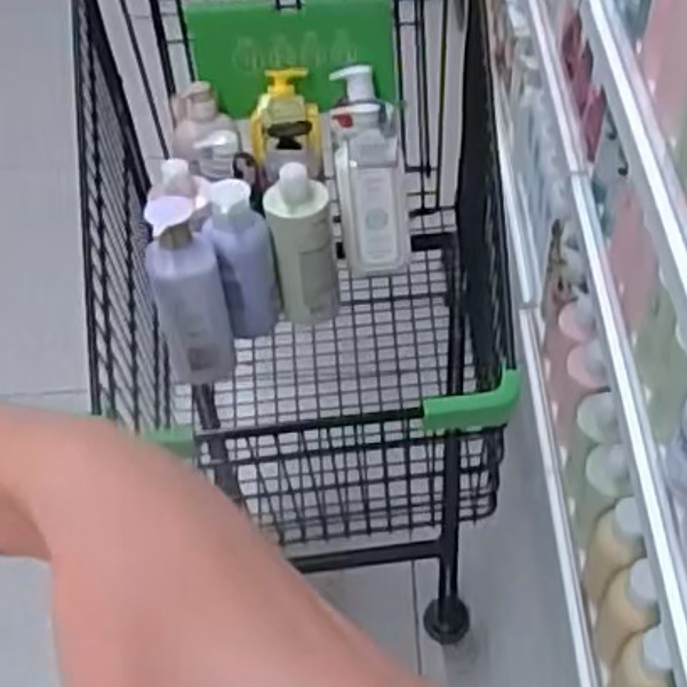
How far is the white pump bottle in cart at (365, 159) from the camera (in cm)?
126.9
